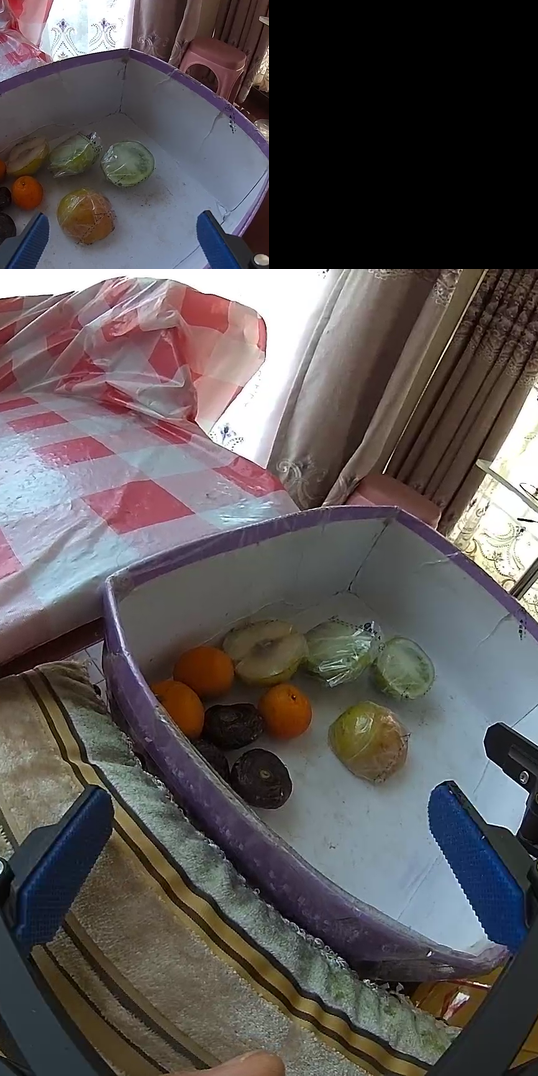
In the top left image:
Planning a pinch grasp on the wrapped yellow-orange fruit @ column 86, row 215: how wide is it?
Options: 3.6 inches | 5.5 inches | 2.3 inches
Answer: 2.3 inches
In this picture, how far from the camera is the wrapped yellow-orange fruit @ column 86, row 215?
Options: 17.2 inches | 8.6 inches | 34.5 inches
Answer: 8.6 inches
